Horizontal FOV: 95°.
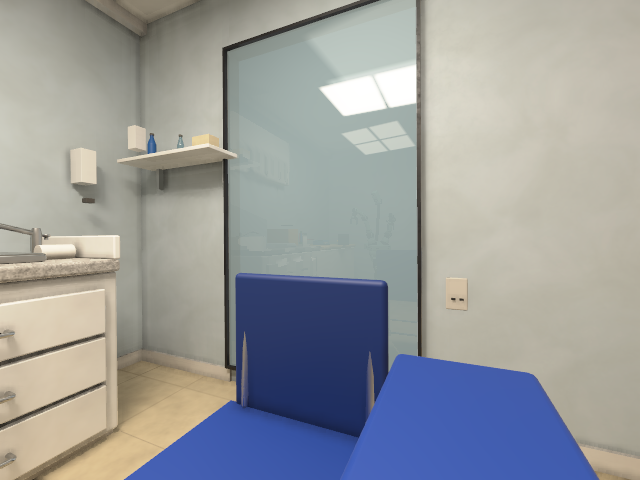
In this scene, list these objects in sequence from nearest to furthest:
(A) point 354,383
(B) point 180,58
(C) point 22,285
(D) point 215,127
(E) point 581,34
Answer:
1. (A) point 354,383
2. (C) point 22,285
3. (E) point 581,34
4. (D) point 215,127
5. (B) point 180,58

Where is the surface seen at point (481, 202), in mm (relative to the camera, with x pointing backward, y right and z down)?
(-1408, 773, -180)

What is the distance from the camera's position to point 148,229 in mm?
2361

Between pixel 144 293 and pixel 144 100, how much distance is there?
1559 mm

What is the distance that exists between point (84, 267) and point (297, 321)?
116.9cm

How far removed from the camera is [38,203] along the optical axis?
5.900ft

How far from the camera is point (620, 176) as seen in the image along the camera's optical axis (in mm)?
1204

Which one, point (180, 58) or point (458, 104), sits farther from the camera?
point (180, 58)

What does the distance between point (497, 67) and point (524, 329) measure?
1221mm

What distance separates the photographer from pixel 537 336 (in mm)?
1322

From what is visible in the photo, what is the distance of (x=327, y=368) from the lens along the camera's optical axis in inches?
28.69

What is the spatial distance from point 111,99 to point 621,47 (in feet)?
9.727

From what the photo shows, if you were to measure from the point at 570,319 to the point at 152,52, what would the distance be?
10.512ft

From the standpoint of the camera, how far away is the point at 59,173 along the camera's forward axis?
189.5cm

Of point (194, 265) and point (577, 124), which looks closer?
point (577, 124)

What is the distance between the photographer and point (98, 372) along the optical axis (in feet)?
4.573

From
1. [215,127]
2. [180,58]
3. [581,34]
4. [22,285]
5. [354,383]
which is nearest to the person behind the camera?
[354,383]

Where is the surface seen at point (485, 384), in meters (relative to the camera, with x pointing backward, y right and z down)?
(-0.507, 0.285, 0.249)

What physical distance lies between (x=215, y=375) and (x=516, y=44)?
8.420ft

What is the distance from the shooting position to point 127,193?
2295 mm

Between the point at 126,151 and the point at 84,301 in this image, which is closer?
the point at 84,301

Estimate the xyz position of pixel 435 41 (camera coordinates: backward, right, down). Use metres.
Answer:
(-1.485, 0.583, -1.003)

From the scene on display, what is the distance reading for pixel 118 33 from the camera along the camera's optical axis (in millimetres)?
2236
